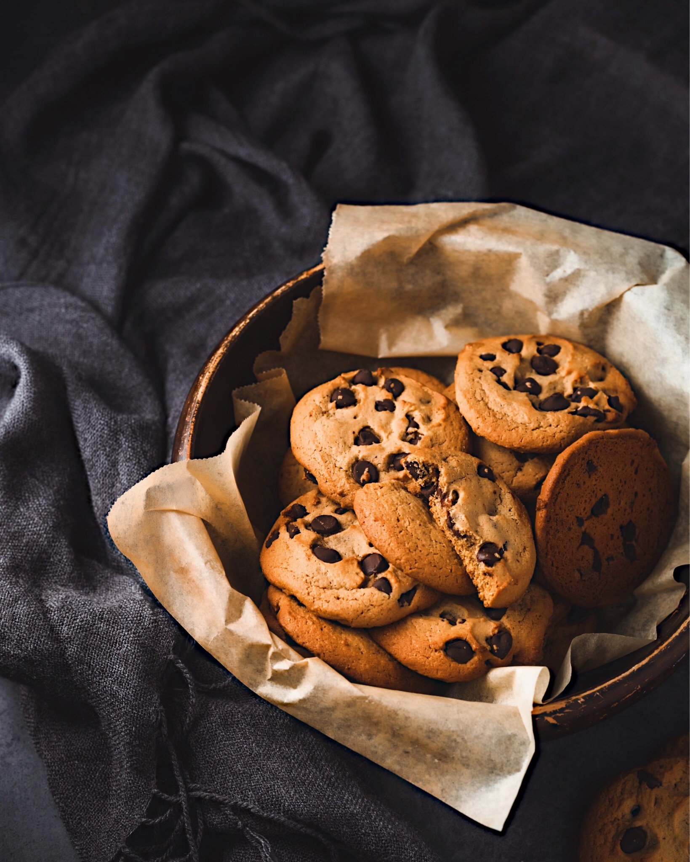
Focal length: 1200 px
Prompt: is the parchment paper liner over 380 millimetres wide
A) Yes
B) No
Response: B

Prompt: What's the actual width across the stack of cookies?
A) 156 millimetres
B) 60 millimetres
C) 97 millimetres
Response: A

Prompt: length the round cookie @ (x=371, y=429) please
A) 269 millimetres
B) 132 millimetres
C) 64 millimetres
D) 31 millimetres
Response: C

